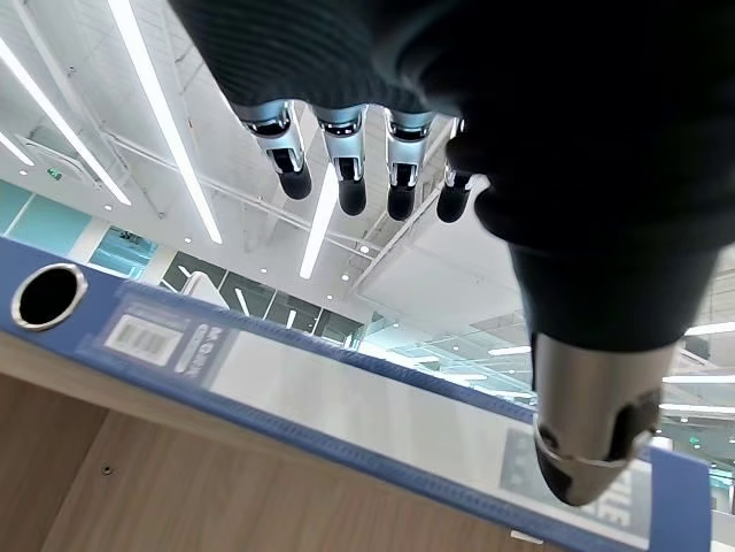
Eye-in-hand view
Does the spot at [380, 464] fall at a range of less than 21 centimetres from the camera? yes
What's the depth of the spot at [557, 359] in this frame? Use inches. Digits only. 2.9
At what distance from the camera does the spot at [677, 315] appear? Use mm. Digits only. 59
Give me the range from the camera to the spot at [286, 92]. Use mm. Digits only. 80
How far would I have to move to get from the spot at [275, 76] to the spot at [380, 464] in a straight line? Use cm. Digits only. 10.1
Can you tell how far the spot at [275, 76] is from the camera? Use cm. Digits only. 7.3
